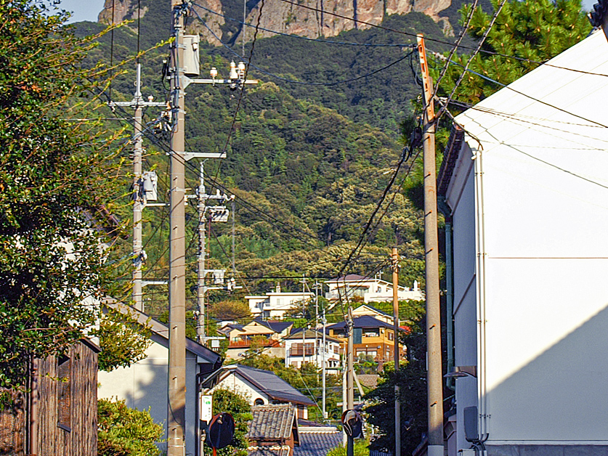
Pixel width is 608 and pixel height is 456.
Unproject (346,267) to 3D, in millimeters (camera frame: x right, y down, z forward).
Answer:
(1047, 982, 28153)

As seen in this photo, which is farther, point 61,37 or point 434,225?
point 434,225

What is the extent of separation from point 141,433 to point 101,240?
43.7 feet

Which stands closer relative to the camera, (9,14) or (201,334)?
(9,14)

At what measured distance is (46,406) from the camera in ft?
44.3

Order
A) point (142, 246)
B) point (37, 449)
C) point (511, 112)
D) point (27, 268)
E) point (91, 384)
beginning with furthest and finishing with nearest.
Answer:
point (142, 246) → point (511, 112) → point (91, 384) → point (37, 449) → point (27, 268)

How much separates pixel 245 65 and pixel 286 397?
4488 centimetres

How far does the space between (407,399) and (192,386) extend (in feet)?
22.5

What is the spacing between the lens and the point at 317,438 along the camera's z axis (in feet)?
219

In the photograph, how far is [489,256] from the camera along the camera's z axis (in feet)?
62.6

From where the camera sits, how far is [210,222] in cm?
3861

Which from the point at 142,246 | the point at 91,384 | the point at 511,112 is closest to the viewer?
the point at 91,384

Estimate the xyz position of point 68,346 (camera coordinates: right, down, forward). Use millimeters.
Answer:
(-2728, 1373, 13078)

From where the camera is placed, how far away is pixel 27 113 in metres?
10.9

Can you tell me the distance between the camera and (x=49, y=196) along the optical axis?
10730 millimetres

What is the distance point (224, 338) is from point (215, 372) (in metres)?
42.3

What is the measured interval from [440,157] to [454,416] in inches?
314

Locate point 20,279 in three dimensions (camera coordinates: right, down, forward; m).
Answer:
(-2.72, 0.50, 10.82)

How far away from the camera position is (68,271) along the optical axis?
11.2 meters

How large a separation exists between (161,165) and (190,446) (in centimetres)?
946

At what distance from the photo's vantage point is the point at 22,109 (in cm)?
1094

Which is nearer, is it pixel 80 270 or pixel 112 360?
pixel 80 270

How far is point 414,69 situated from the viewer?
20794mm
